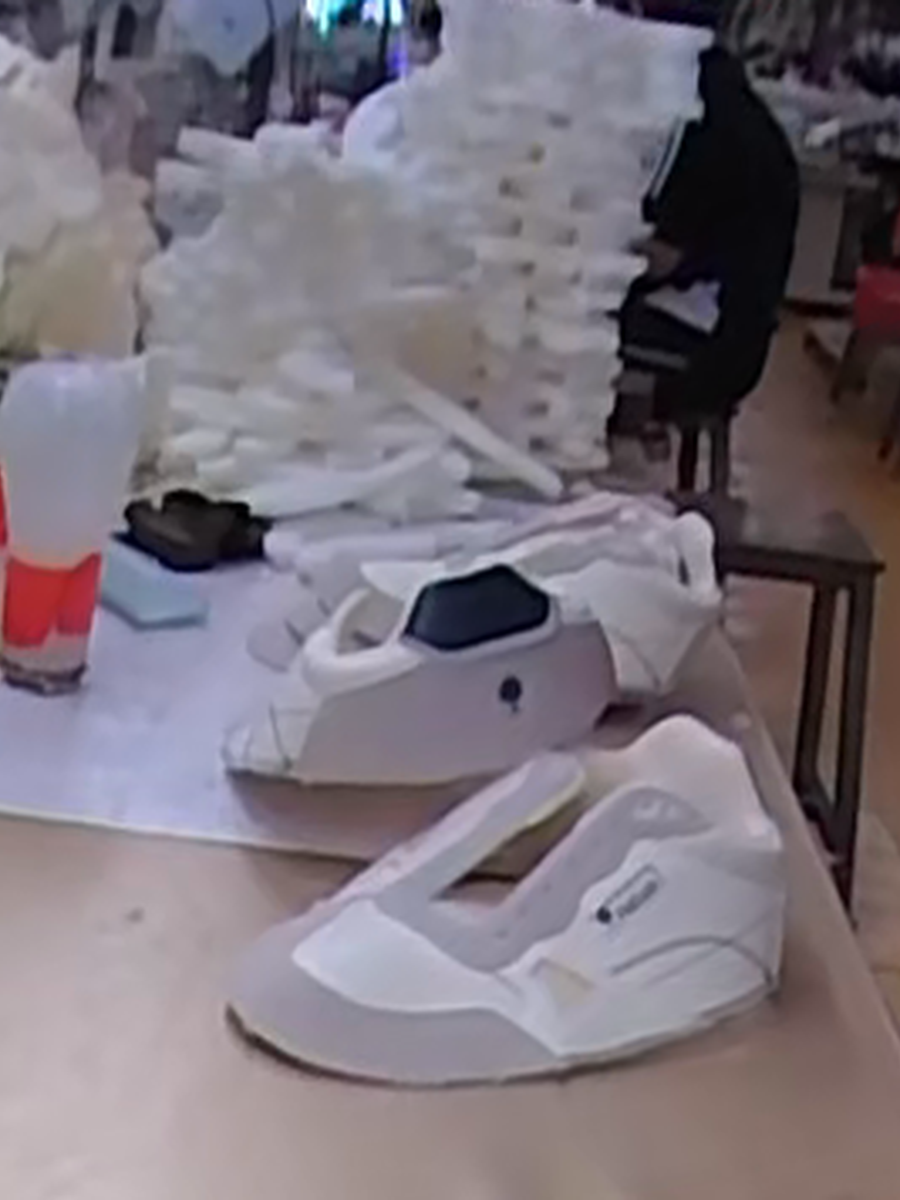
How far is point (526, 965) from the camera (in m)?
0.731
